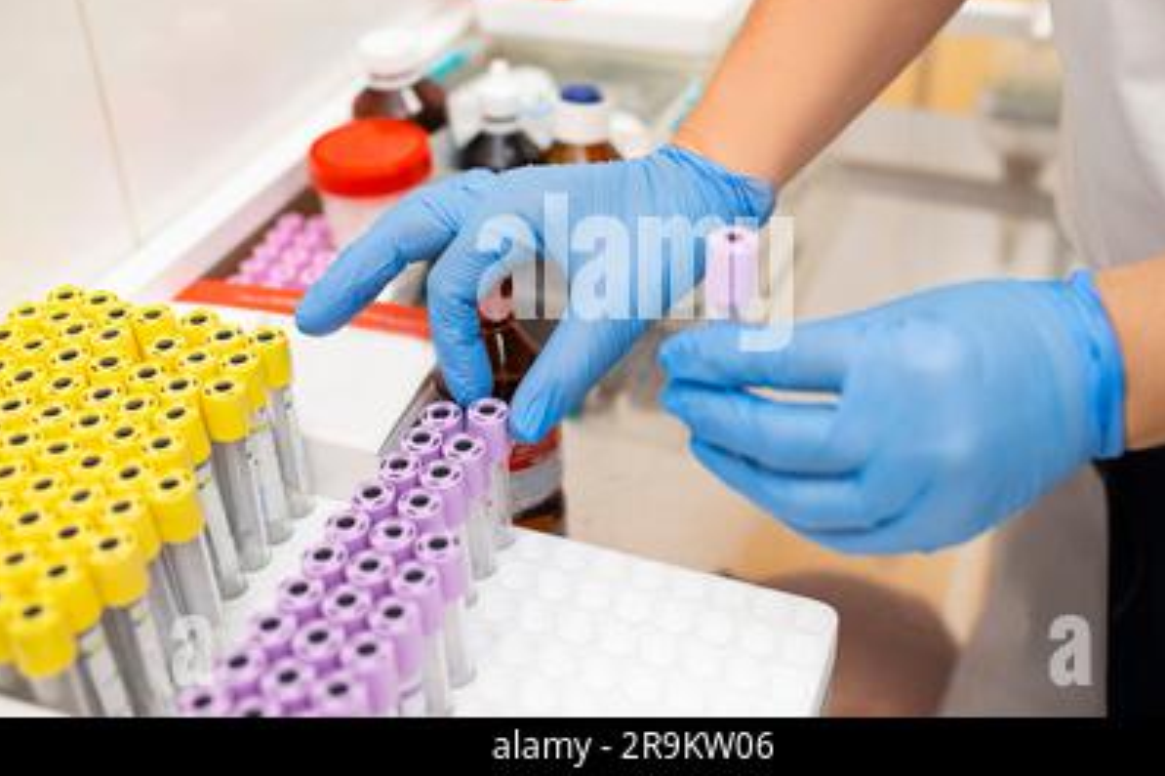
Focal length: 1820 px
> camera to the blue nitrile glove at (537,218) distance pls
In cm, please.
It's roughly 70.5 centimeters from the lens.
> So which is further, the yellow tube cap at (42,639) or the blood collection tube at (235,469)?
The blood collection tube is the more distant one.
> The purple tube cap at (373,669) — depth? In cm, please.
Approximately 55.6 centimeters.
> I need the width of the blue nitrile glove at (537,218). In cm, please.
I'd put it at 9.3 centimeters.
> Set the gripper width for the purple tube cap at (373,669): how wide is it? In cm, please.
I'd estimate 1.3 centimeters.
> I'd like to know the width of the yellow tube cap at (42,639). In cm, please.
Roughly 1.9 centimeters.
